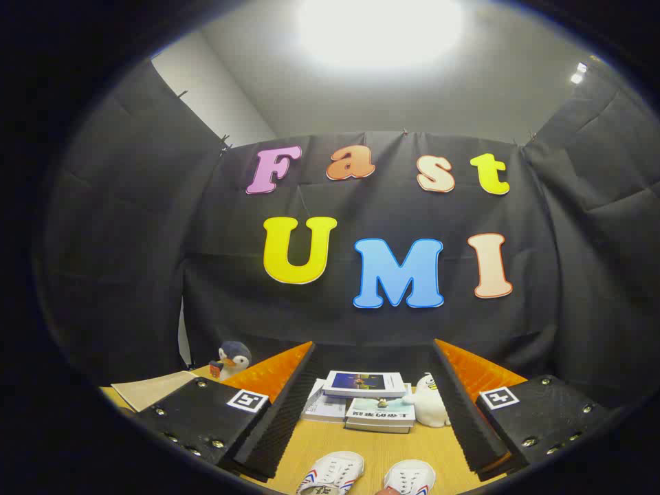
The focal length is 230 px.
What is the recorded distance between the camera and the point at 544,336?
0.543 meters

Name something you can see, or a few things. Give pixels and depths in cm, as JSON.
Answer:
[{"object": "books", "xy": [367, 405], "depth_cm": 44.5}]

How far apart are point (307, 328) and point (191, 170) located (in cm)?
113.7

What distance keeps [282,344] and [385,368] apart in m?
0.443

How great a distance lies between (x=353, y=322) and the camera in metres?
0.852

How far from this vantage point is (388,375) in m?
0.604

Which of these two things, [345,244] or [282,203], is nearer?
[345,244]

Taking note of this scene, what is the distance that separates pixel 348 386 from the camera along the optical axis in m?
0.536

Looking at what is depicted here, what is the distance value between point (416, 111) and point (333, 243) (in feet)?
6.400

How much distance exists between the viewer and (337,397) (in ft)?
1.816

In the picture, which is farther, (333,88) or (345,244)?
(333,88)

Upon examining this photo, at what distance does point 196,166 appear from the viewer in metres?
1.064

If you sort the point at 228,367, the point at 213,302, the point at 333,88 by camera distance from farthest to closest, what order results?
the point at 333,88
the point at 213,302
the point at 228,367

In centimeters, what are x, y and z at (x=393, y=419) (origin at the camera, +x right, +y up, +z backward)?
(12.0, -45.8, -36.1)

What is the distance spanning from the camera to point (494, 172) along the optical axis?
908mm

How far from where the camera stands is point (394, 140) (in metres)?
1.088

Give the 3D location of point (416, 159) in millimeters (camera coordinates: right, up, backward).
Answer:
(425, 532, -1030)

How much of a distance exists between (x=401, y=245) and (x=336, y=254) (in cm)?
27.4
